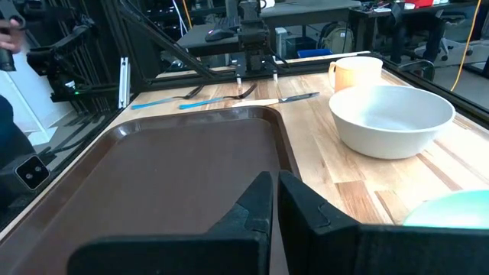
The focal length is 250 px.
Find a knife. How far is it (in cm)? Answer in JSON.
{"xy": [276, 101], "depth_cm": 58.5}
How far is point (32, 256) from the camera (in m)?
0.289
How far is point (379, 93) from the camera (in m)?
0.444
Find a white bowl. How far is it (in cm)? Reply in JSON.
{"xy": [391, 118], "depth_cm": 44.0}
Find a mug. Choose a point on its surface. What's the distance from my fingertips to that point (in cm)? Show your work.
Where the fingertips would meet: pixel (273, 180), depth: about 10.9 cm
Mug: pixel (359, 69), depth: about 46.4 cm
Ahead = object depth - fingertip depth = 46.4 - 10.9 = 35.5 cm
Right of the fingertips: about 19.7 cm
Down from the fingertips: about -14.9 cm
Distance = sqrt(ahead^2 + right^2 + down^2) = sqrt(35.5^2 + 19.7^2 + (-14.9)^2) = 43.2 cm
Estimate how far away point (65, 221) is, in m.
0.331
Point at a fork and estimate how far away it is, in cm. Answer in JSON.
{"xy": [240, 96], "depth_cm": 64.0}
